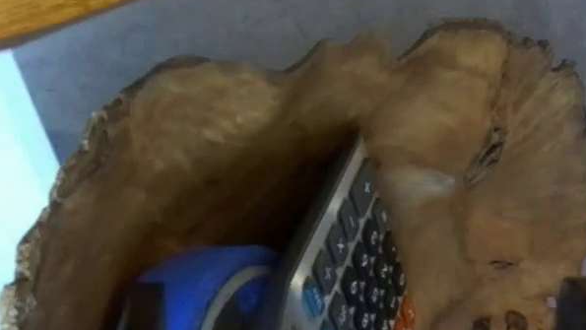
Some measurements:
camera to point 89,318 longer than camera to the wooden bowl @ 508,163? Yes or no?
no
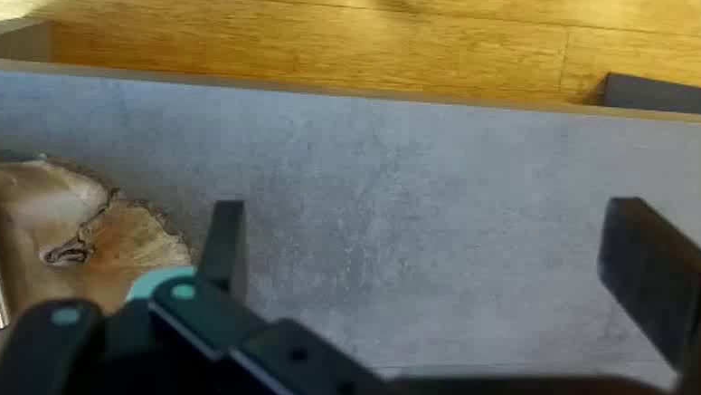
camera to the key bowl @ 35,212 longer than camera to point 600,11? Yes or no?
no
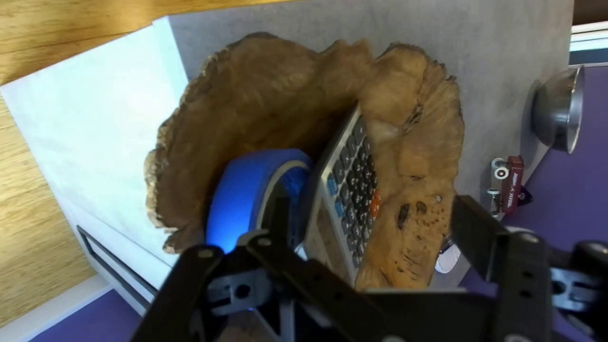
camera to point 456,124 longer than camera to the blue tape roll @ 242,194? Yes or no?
yes
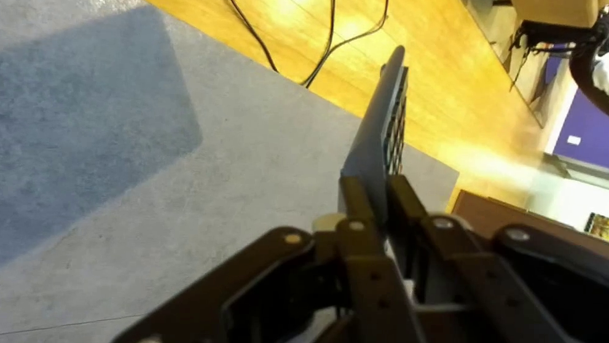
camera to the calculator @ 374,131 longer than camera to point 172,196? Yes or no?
no
